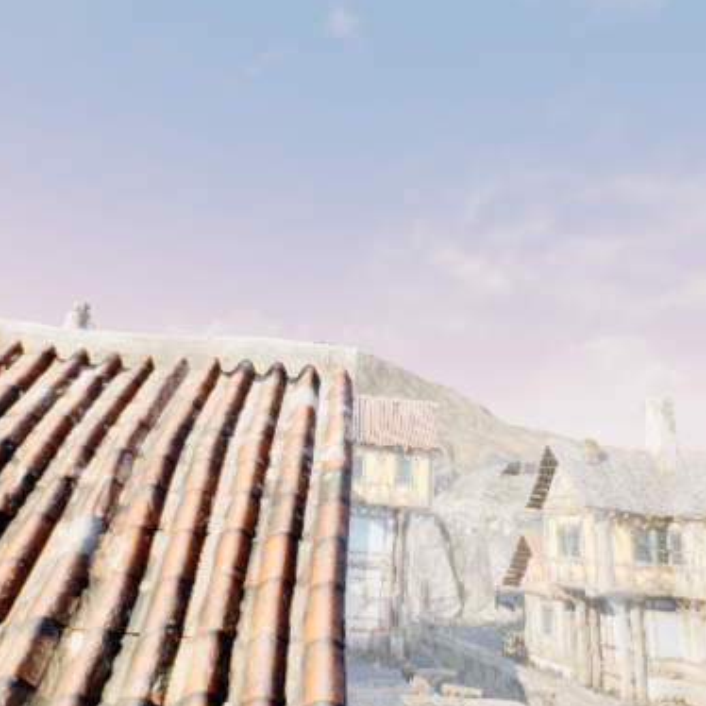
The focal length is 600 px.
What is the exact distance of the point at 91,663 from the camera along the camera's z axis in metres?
1.82

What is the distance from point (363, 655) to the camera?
28.3 metres

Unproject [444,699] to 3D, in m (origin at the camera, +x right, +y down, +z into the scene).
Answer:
(3.06, 11.73, 21.05)

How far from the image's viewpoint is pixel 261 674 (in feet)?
5.99

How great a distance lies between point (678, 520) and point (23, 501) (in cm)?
2671

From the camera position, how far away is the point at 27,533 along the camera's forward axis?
2.19m

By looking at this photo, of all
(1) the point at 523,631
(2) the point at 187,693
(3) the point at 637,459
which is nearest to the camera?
(2) the point at 187,693

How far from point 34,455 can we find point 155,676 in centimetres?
119

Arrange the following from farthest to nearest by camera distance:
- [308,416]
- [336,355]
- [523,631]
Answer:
[523,631]
[336,355]
[308,416]

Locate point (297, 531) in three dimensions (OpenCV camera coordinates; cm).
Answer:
(-22, 70, 239)

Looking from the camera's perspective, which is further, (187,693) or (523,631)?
(523,631)

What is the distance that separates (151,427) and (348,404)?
1.00 m

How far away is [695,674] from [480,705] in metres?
9.37

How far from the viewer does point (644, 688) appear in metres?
23.9

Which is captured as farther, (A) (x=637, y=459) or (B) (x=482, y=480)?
(B) (x=482, y=480)

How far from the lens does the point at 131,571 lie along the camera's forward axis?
2134 millimetres

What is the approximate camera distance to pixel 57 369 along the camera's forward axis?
10.9ft

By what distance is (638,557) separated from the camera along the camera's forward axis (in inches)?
974

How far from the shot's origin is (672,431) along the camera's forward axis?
28119 millimetres

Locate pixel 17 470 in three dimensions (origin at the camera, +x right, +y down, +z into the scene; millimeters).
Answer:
(-1372, 484, 2469)

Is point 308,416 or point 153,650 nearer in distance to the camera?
point 153,650

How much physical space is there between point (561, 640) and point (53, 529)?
31914 mm

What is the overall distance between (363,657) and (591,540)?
11.6 m
